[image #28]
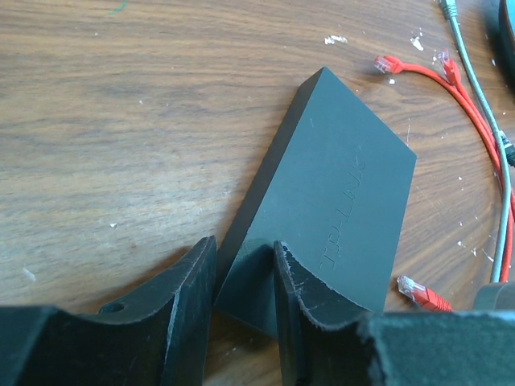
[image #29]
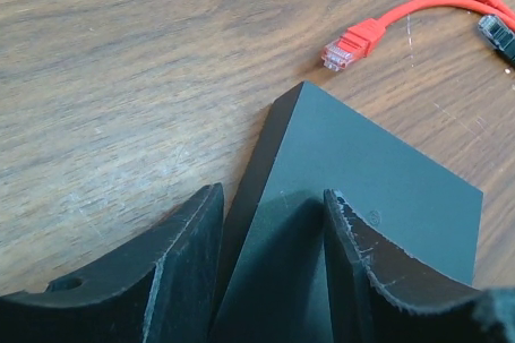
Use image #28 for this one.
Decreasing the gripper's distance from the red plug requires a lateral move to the right.
